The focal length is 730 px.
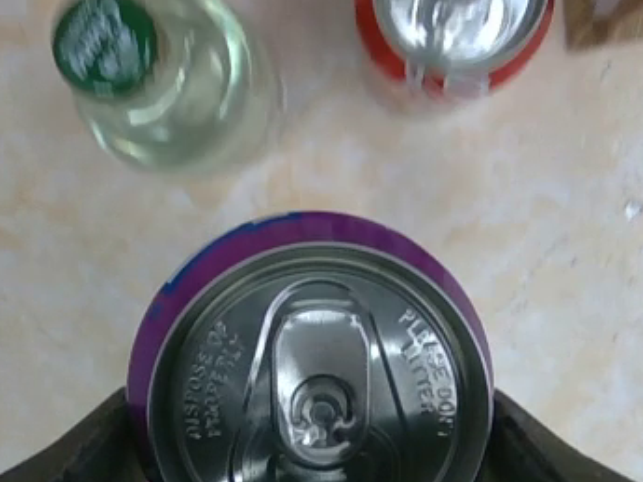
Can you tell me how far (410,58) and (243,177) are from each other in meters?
0.137

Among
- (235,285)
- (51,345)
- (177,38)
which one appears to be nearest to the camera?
(235,285)

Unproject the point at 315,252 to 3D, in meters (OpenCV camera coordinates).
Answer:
(-0.001, 0.002, 0.114)

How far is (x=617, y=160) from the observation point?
34.6cm

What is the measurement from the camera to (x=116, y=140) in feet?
0.745

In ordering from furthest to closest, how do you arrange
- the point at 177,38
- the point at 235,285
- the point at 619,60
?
1. the point at 619,60
2. the point at 177,38
3. the point at 235,285

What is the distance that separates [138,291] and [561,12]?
23.9cm

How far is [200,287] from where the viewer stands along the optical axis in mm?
113

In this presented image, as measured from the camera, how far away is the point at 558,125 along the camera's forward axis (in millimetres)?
346

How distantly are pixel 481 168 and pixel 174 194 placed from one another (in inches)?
5.82

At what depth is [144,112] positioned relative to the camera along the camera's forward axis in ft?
0.686

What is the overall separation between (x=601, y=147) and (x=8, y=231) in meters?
0.290

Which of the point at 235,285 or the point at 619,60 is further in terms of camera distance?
the point at 619,60

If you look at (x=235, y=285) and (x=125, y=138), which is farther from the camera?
(x=125, y=138)

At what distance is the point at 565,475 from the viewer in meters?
0.095

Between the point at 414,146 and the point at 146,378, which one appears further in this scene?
the point at 414,146

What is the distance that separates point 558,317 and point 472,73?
160 mm

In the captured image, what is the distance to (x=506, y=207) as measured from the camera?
350 mm

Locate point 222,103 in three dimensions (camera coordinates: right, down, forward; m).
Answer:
(-0.031, -0.043, 0.233)

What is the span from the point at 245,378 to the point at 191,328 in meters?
0.012

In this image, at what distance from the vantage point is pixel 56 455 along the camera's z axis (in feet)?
0.340

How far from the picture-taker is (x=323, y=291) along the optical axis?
0.114 m

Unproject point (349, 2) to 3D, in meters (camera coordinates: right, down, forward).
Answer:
(0.013, -0.109, 0.347)
